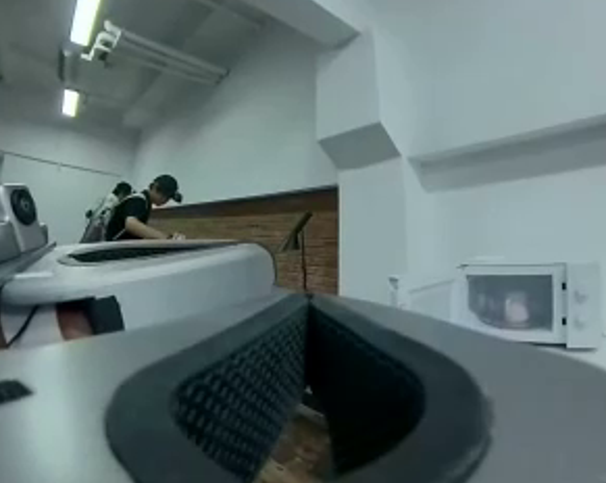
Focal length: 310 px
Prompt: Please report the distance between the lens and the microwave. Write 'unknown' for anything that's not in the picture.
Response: ~0.72 m

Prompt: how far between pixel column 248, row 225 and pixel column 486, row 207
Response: ~1.94 m

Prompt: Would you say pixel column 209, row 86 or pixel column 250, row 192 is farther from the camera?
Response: pixel column 209, row 86

